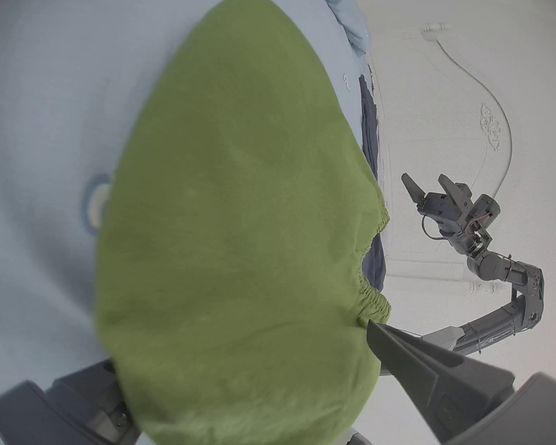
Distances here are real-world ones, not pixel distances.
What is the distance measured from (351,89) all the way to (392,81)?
67.6 centimetres

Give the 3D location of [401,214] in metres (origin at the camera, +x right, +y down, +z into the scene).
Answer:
(0.543, -0.041, 0.721)

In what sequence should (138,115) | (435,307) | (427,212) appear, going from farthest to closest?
(435,307), (427,212), (138,115)

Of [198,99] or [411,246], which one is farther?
[411,246]

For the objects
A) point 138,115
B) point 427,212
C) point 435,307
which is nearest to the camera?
point 138,115

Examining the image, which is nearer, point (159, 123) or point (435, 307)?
point (159, 123)

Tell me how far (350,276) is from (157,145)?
7.27 inches

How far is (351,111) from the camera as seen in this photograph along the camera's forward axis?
1.111 feet

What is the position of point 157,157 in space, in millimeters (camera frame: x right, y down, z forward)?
(-48, -26, 65)

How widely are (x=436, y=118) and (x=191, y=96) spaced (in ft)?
3.321

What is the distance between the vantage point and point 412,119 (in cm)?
67.9

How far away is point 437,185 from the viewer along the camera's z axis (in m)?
0.629

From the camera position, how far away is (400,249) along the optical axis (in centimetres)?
71.7

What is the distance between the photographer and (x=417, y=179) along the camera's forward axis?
681 mm

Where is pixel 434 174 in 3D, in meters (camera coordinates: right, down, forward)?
(0.667, -0.218, 0.633)

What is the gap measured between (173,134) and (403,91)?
109.4 cm

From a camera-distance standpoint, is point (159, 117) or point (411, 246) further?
point (411, 246)

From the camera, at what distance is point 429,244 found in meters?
0.643

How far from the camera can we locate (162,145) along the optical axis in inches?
2.60

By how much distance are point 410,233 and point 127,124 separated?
35.50 inches

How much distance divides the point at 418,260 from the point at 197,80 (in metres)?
0.903

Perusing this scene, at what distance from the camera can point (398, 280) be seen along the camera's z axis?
706 millimetres

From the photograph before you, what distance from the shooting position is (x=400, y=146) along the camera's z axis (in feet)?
2.363
